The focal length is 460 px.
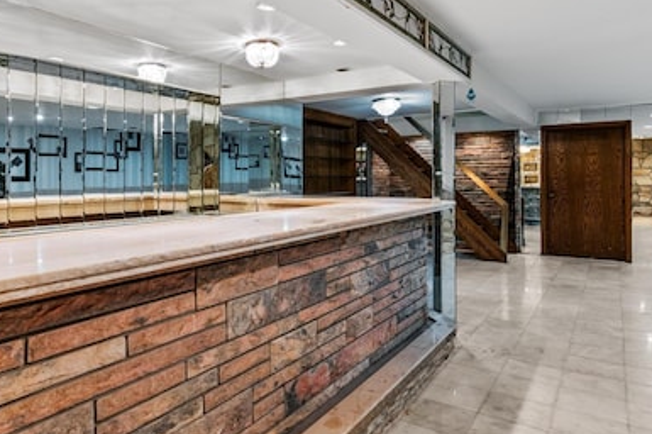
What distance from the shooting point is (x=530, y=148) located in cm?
1042

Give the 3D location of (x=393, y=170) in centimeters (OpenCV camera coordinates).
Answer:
(118, -90, 895)

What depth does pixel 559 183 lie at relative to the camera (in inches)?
338

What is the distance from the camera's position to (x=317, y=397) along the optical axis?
243 cm

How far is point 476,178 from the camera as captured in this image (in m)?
8.81

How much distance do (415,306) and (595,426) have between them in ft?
3.96

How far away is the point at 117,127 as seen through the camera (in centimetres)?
266

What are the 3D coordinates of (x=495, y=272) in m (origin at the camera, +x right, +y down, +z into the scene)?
(2.36, 0.76, 7.34)

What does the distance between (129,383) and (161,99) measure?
2154mm

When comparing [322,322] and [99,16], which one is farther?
[99,16]

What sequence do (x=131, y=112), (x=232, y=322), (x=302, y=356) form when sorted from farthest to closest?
(x=131, y=112) > (x=302, y=356) > (x=232, y=322)

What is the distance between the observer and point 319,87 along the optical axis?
17.7ft

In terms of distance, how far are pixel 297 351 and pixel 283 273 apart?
40cm

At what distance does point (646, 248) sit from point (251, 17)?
358 inches

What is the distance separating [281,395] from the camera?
7.02 ft

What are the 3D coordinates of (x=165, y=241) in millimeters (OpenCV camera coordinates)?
(-548, 82, 1502)

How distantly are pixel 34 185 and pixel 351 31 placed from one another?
200cm

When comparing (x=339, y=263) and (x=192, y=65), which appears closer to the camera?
(x=339, y=263)

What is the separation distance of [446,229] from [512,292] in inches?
89.2

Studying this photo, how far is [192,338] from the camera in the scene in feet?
5.28

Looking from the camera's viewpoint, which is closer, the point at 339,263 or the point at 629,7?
the point at 339,263

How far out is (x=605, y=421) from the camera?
3.06 meters

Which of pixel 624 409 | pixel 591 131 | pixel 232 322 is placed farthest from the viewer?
pixel 591 131
